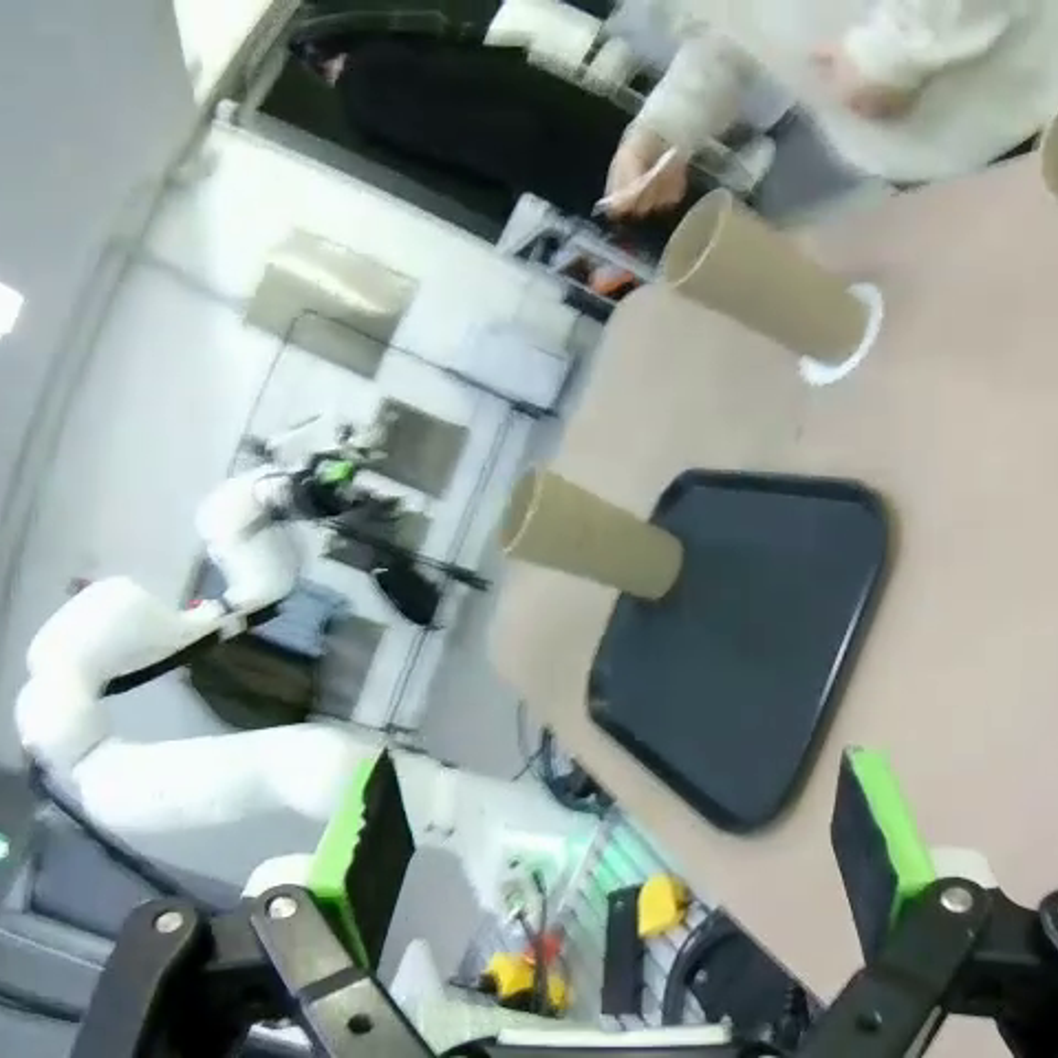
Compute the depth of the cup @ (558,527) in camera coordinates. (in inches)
The cup @ (558,527) sits about 26.4 inches away.
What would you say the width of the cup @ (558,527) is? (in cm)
It measures about 6.9 centimeters.
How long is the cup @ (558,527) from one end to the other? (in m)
That's around 0.167 meters.
